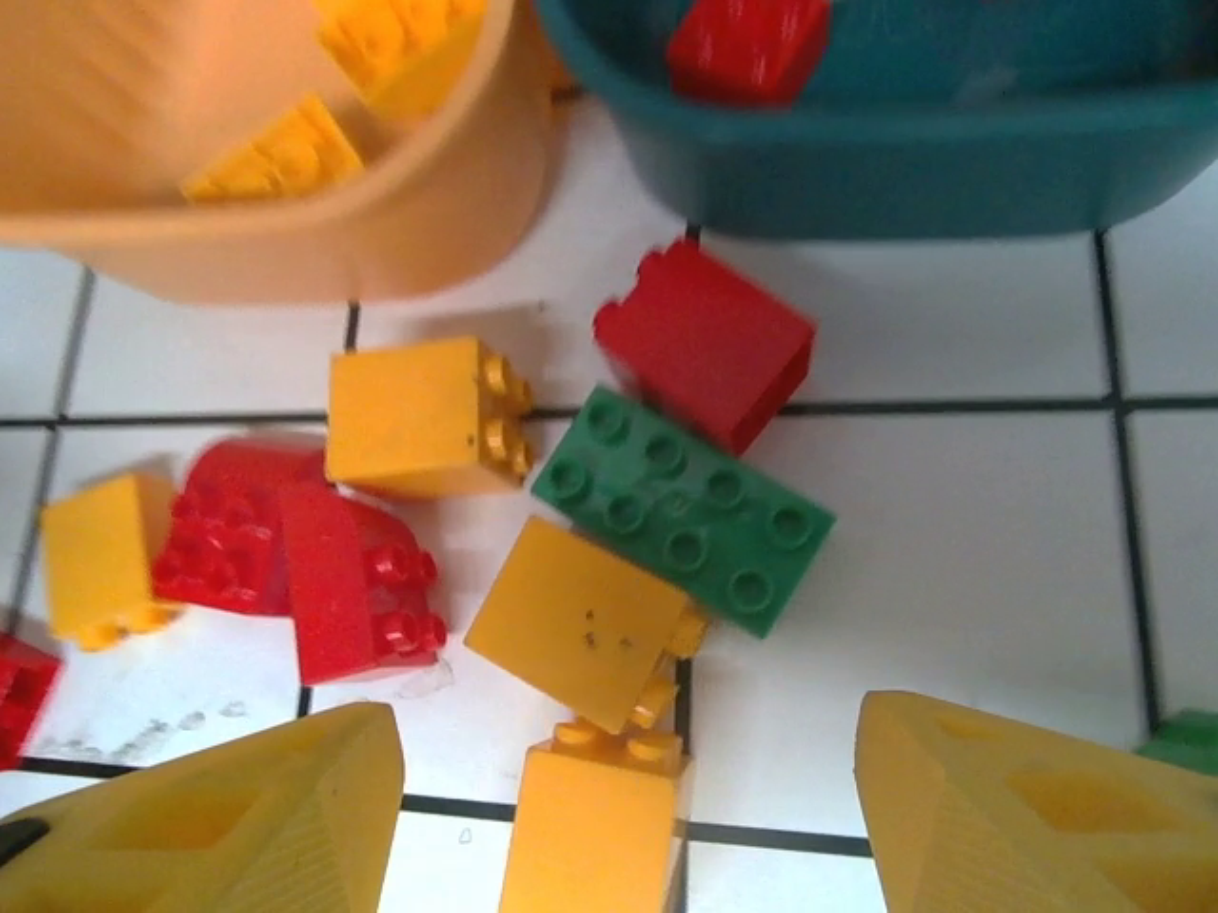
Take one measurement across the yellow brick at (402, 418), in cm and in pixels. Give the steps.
Real span ~ 4.6 cm
Opposite edges: (330, 420), (521, 415)
Apparent span = sqrt((521 - 330)**2 + (420 - 415)**2) = 191 px
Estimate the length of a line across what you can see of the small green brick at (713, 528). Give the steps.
Real span ~ 6.2 cm
Opposite edges: (561, 440), (800, 579)
Apparent span = sqrt((800 - 561)**2 + (579 - 440)**2) = 276 px
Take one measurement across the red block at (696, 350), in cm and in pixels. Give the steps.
Real span ~ 3.3 cm
Opposite edges: (660, 406), (744, 279)
Apparent span = sqrt((744 - 660)**2 + (406 - 279)**2) = 152 px
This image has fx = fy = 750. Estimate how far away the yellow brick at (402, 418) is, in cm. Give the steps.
Distance = focal length * real span / apparent span = 750 * 4.6 / 191 = 18.1 cm
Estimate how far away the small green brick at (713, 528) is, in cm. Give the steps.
Distance = focal length * real span / apparent span = 750 * 6.2 / 276 = 16.8 cm
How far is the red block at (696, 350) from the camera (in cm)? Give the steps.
Distance = focal length * real span / apparent span = 750 * 3.3 / 152 = 16.3 cm
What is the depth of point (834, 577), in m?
0.18
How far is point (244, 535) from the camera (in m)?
0.19
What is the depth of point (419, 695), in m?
0.19
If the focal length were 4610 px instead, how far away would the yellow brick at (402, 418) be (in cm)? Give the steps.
Distance = focal length * real span / apparent span = 4610 * 4.6 / 191 = 111.0 cm
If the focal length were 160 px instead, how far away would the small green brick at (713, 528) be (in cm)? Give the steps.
Distance = focal length * real span / apparent span = 160 * 6.2 / 276 = 3.6 cm
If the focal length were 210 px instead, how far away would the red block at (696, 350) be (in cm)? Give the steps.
Distance = focal length * real span / apparent span = 210 * 3.3 / 152 = 4.6 cm
